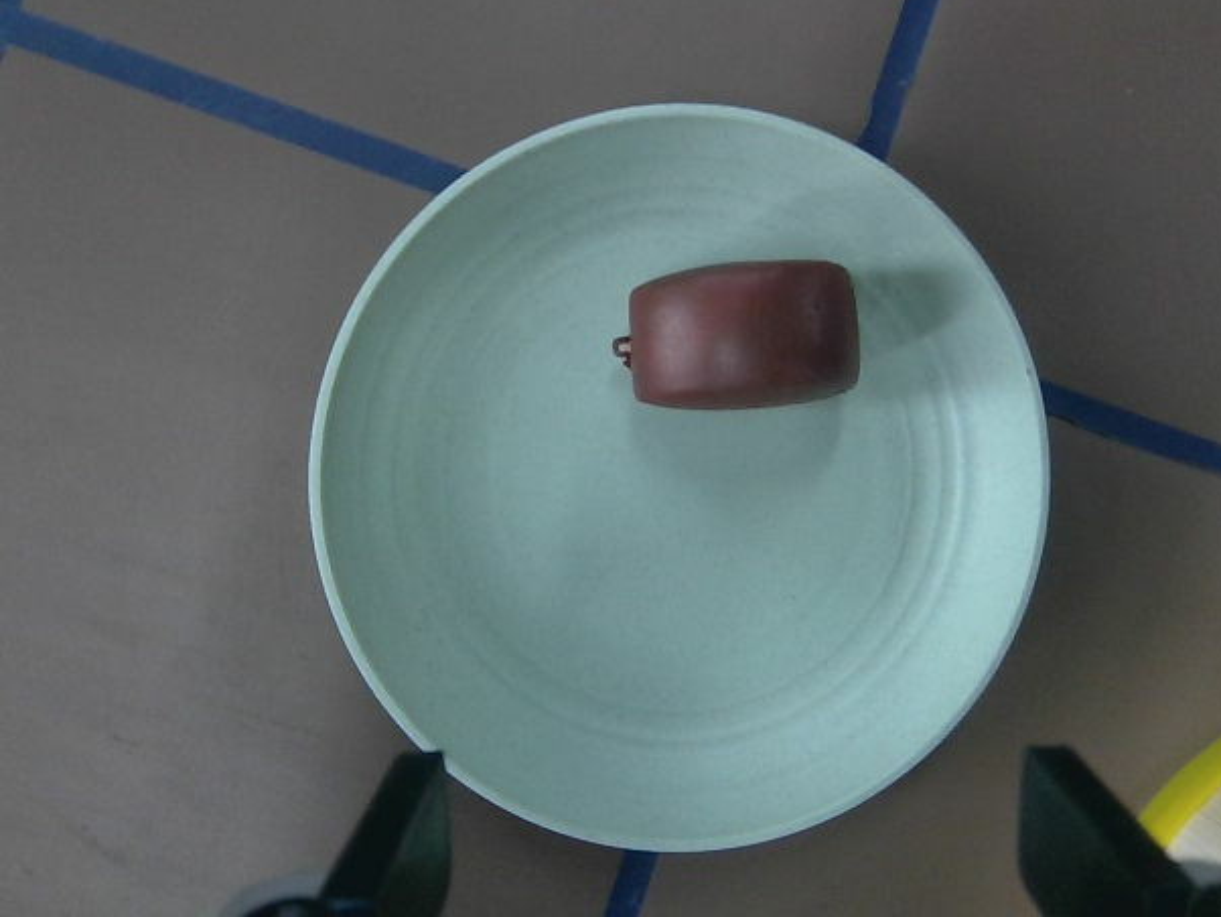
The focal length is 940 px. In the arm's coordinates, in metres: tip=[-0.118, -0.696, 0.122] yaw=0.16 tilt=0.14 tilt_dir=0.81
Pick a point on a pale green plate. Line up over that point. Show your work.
Pale green plate: pixel (670, 627)
Going straight down, the gripper lands at: (655, 624)
Error right in the image ≈ 0.004 m
Error up in the image ≈ -0.002 m
Image right, in the arm's axes = (cos(yaw), sin(yaw)) = (cos(0.16), sin(0.16)) = (0.987, 0.159)
Image up, in the arm's axes = (-sin(yaw), cos(yaw)) = (-0.159, 0.987)
Move = error right * image right + error up * image up = 0.004 * (0.987, 0.159) + (-0.002) * (-0.159, 0.987) = (0.004, -0.001) m
Target = tip + move = (-0.118, -0.696) + (0.004, -0.001) = (-0.114, -0.697) m
Length of the move = sqrt(0.004^2 + (-0.001)^2) = 0.004 m
Lined up before moving (within 0.02 m)? 0.004 < 0.02, so yes
